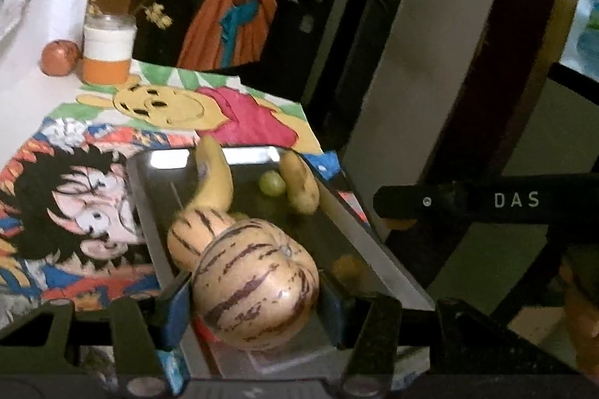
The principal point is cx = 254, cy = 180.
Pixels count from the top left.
Question: What is the position of the Pooh drawing in centimetres, measured from the camera along the axes x right, y down, z forward?
Answer: (-2.8, -10.8, 55.4)

Question: Give me the signed offset of the green grape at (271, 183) from the camera along each of the axes x right, y down, z forward, in centimetres.
Answer: (1.8, -0.6, 37.7)

Question: Determine the 3D coordinates of the small brown ball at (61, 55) in the camera frame, defined as x right, y down, z forward, and express them in centimetres.
Answer: (-30.9, -21.6, 50.7)

Question: In the camera's frame, with x right, y down, z forward, what is the (x, y, z) position of the striped pepino melon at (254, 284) in centimetres?
Answer: (0.0, 3.2, 12.3)

